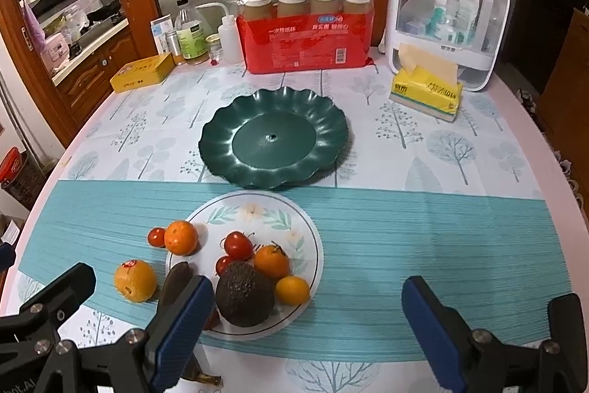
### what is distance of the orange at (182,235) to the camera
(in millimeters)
314 millimeters

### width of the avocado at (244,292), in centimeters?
6.2 centimeters

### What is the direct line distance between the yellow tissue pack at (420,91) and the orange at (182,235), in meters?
0.463 meters

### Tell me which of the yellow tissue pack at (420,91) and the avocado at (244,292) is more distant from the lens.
The yellow tissue pack

